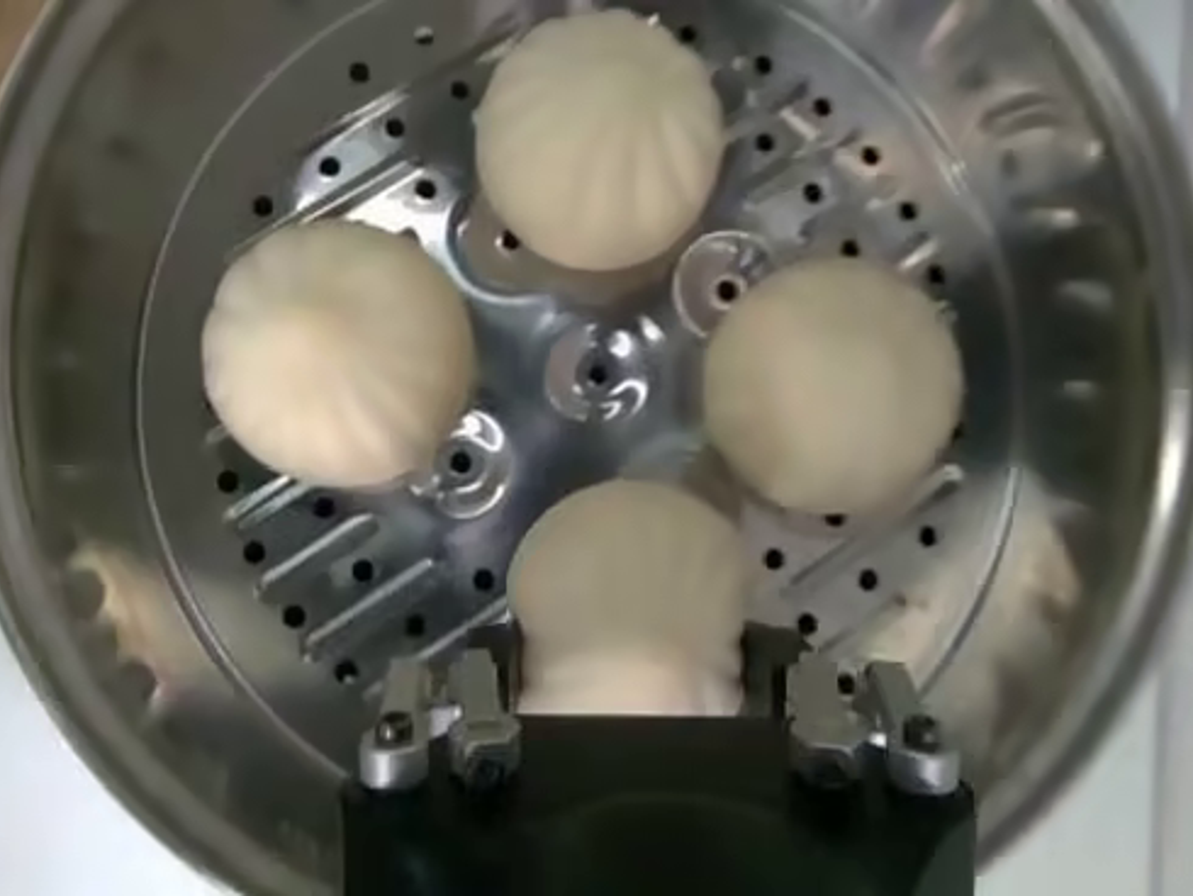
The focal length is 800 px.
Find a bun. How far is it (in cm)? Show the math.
Location: (629, 585)
Opposite edges: (512, 597), (743, 597)
Size in the image = 743 - 512 = 231 px
Actual size ~ 6.5 cm
Depth = focal length * actual size / size in the image = 800 * 6.5 / 231 = 22.5 cm
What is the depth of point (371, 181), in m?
0.259
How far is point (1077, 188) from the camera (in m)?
0.205
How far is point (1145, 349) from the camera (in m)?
0.192
